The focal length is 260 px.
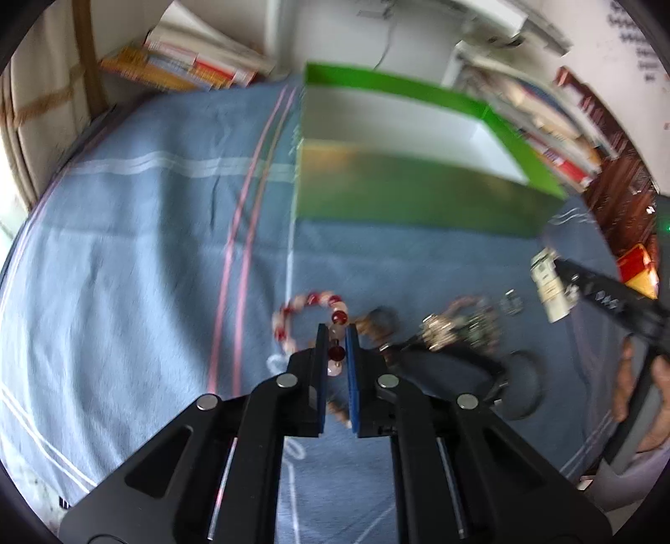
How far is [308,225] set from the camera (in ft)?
0.645

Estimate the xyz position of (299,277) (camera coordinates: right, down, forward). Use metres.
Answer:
(-0.024, 0.008, 0.173)

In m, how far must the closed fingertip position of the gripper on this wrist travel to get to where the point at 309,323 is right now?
0.031

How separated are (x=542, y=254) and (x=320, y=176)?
23.1 cm

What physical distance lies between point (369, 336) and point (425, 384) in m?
0.049

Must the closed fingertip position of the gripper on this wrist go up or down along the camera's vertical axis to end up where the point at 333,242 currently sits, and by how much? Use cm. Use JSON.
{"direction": "up", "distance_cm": 5.3}

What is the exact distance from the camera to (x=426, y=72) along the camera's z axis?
0.415 meters

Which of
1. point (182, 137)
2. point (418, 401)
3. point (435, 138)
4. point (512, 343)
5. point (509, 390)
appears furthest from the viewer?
point (435, 138)

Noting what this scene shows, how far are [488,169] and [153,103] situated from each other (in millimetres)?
540

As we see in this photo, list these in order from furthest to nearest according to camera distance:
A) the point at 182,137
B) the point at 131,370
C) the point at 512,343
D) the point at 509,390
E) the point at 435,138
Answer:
1. the point at 435,138
2. the point at 182,137
3. the point at 512,343
4. the point at 509,390
5. the point at 131,370

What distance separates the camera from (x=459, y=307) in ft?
0.587

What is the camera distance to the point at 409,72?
422 mm

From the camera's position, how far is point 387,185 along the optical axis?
17.0 centimetres

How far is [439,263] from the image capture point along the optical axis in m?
0.197

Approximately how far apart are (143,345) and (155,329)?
0.048 ft

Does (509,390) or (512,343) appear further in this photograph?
(512,343)

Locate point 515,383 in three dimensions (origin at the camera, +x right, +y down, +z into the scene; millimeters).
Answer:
(142, 92, 150)

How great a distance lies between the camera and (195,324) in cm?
14.2

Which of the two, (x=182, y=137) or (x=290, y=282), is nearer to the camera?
(x=290, y=282)

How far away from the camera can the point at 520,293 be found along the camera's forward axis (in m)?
0.195

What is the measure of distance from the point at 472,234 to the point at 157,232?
0.906 feet

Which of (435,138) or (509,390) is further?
(435,138)

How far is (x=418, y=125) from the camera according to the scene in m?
0.315

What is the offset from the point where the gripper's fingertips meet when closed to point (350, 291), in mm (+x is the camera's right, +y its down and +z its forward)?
(11, -18, 43)

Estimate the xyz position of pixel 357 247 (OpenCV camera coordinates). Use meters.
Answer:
(0.017, -0.014, 0.192)

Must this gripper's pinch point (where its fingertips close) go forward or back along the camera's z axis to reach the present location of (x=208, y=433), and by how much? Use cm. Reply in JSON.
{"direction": "back", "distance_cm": 7.8}

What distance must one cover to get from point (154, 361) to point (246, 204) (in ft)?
0.456
